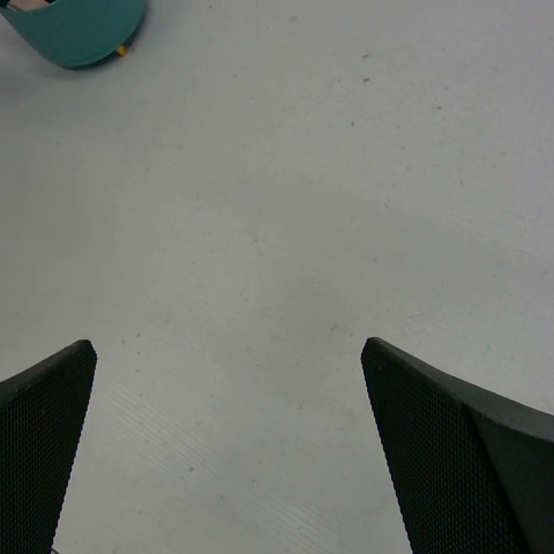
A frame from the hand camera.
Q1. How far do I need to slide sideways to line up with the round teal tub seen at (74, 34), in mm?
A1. 155 mm left

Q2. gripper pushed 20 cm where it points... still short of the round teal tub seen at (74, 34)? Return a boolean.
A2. true

